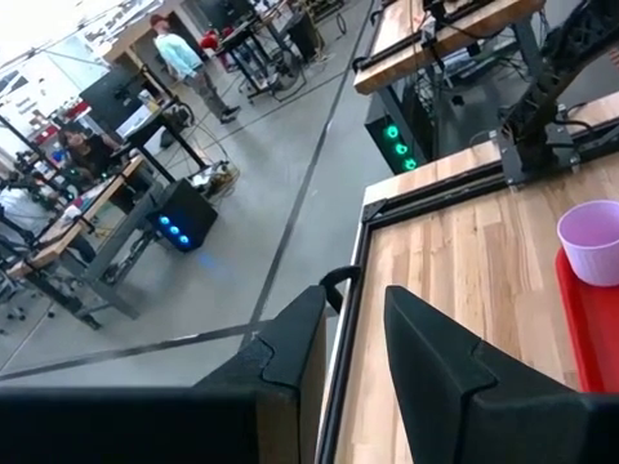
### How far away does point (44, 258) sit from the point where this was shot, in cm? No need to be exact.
around 319 centimeters

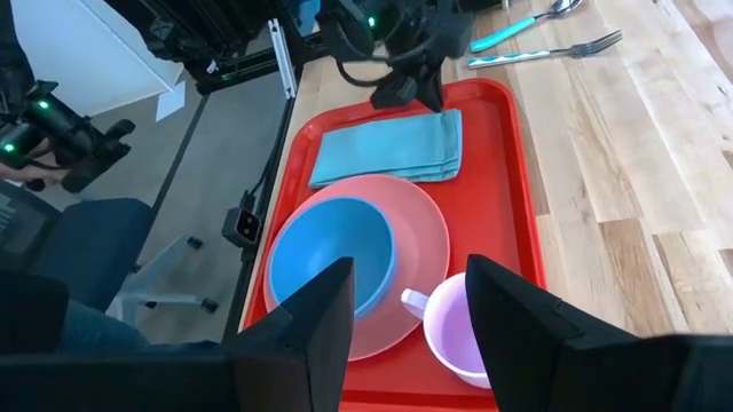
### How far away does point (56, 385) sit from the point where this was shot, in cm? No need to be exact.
around 4 centimeters

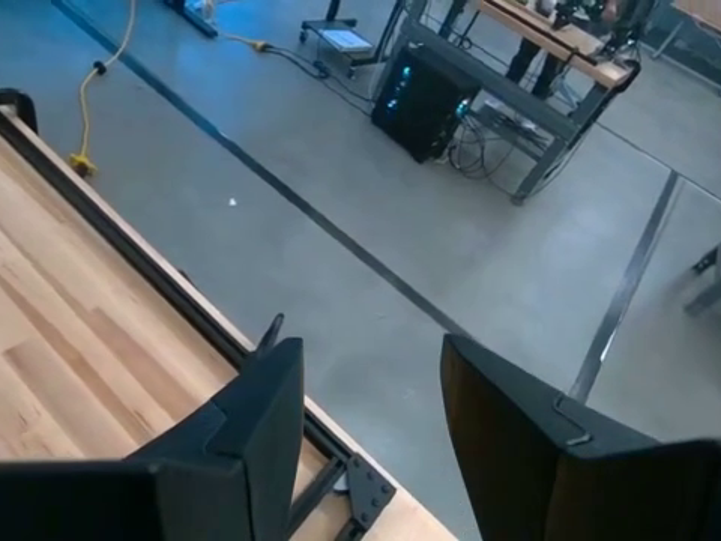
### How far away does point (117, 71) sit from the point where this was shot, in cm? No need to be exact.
around 257 centimeters

